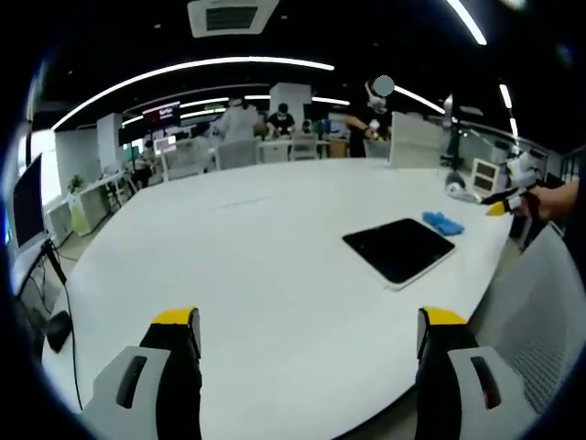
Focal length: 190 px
camera-to-spot at pixel (387, 267) distance (m): 0.297
the spot at pixel (266, 253) camera distance (m): 0.346
the spot at pixel (158, 267) distance from viewpoint (m): 0.290
d_depth(the spot at pixel (168, 126), the spot at pixel (259, 225)) (m): 1.599
farther of the spot at pixel (153, 236) and the spot at pixel (357, 170): spot at pixel (357, 170)
point-to-point distance the spot at pixel (153, 236)–the spot at pixel (158, 267) (m): 0.156
